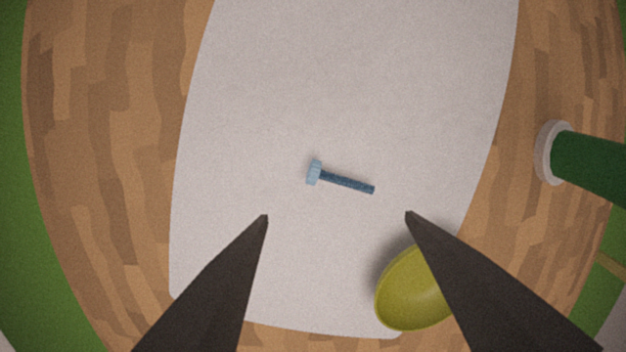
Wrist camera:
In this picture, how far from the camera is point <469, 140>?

25.5cm

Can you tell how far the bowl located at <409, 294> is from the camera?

30.0cm

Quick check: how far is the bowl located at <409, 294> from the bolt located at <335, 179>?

18.9cm

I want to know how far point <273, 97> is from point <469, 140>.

21.1cm

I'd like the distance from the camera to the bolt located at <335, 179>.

24.1cm

